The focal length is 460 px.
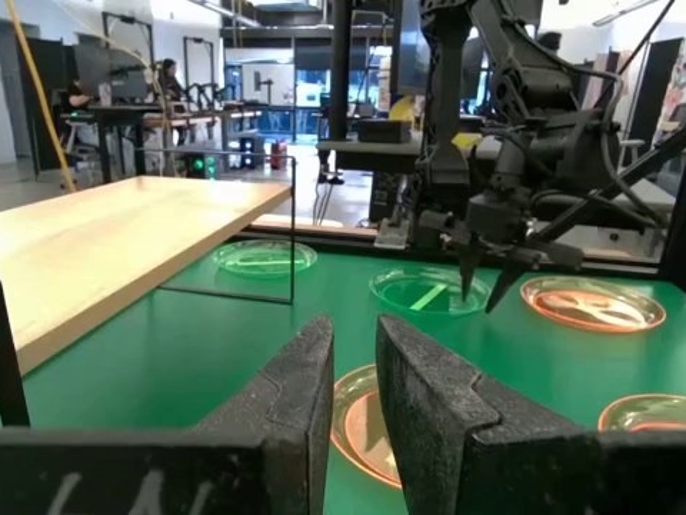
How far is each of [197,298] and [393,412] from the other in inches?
21.41

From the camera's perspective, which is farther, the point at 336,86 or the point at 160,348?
the point at 336,86

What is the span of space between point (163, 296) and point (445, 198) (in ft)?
1.440

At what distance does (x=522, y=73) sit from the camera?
0.519m

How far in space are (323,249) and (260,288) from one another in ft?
0.634

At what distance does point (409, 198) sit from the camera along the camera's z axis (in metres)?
0.763

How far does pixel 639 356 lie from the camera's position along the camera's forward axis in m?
0.505

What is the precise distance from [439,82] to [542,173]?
0.851ft

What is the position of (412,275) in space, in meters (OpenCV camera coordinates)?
(0.102, 0.027, 0.702)

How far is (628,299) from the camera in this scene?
0.640 m

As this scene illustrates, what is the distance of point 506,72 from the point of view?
1.759 feet

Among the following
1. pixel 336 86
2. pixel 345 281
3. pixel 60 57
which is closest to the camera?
pixel 345 281

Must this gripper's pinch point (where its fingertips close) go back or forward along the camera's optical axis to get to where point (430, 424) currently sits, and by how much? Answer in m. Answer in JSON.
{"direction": "back", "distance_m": 0.037}

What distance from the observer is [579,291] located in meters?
0.667

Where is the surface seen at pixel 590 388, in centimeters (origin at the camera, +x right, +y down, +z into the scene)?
(23.1, 12.2, 44.3)

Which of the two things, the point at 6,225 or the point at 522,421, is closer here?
the point at 522,421

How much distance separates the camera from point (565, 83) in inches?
20.43

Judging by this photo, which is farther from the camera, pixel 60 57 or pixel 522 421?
pixel 60 57

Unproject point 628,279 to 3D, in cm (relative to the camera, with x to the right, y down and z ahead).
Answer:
(44.6, 3.5, 74.9)

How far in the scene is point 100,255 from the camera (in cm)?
28.6

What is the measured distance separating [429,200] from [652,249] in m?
0.444

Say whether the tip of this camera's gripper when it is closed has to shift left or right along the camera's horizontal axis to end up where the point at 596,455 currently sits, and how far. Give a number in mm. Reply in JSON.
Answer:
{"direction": "right", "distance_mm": 17}

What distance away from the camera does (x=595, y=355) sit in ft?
1.651

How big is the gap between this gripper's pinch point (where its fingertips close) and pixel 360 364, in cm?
36.4

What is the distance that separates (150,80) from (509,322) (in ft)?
13.406

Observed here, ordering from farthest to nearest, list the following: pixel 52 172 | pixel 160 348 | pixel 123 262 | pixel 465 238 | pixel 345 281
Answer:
pixel 52 172, pixel 345 281, pixel 465 238, pixel 160 348, pixel 123 262

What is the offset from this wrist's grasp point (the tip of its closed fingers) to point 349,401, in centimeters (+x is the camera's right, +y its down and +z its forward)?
(0.1, 10.2, 28.3)
